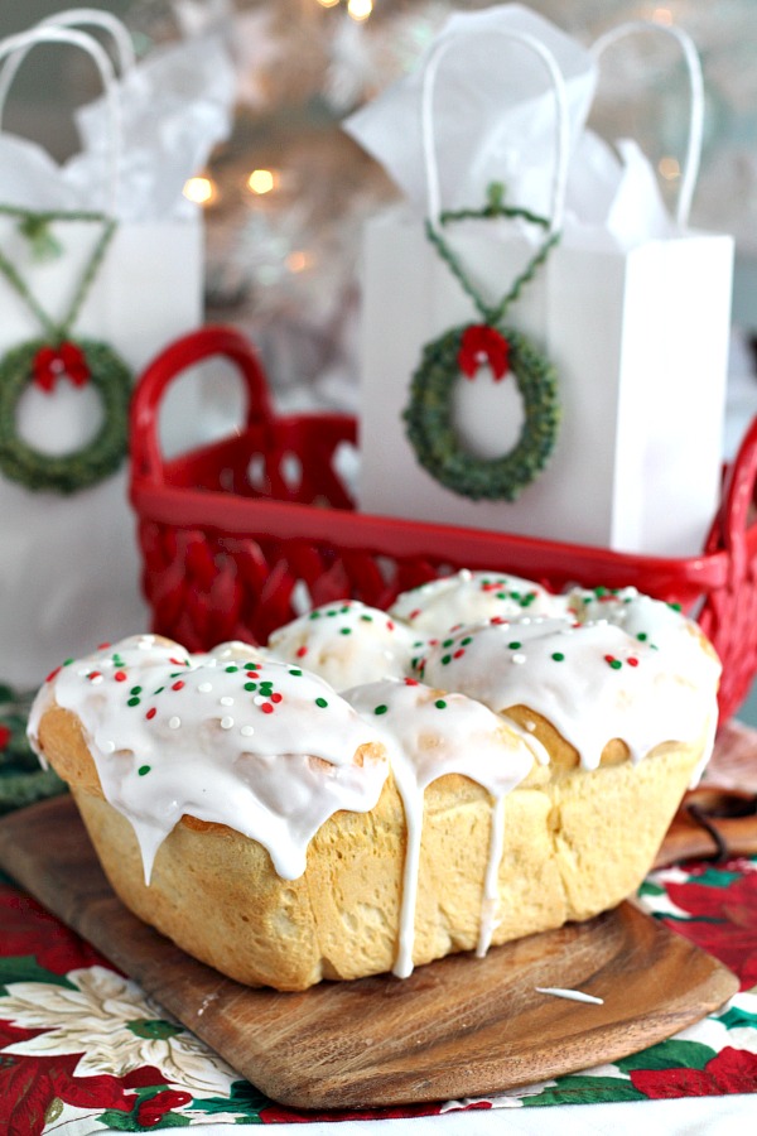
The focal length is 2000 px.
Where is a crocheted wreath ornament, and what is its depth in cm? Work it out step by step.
Pixel: (468, 362)
Edges: (478, 499), (496, 183)
Span in pixels = √((496 − 478)² + (499 − 183)²) = 317 px
Actual span ≈ 14.2 cm
Distance = focal length × actual span ÷ span in pixels = 2000 × 14.2 ÷ 317 = 89.6 cm
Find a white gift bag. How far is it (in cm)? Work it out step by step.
Pixel: (589, 336)
Edges: (506, 29), (593, 544)
Span in pixels = √((593 − 506)² + (544 − 29)²) = 522 px
Actual span ≈ 23.3 cm
Distance = focal length × actual span ÷ span in pixels = 2000 × 23.3 ÷ 522 = 89.3 cm
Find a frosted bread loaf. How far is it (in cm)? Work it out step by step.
Pixel: (387, 775)
Edges: (85, 816), (710, 730)
Span in pixels = √((710 − 85)² + (816 − 730)²) = 631 px
Actual span ≈ 22.4 cm
Distance = focal length × actual span ÷ span in pixels = 2000 × 22.4 ÷ 631 = 71.0 cm
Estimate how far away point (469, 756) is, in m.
0.693
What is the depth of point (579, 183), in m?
0.945
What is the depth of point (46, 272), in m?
1.009
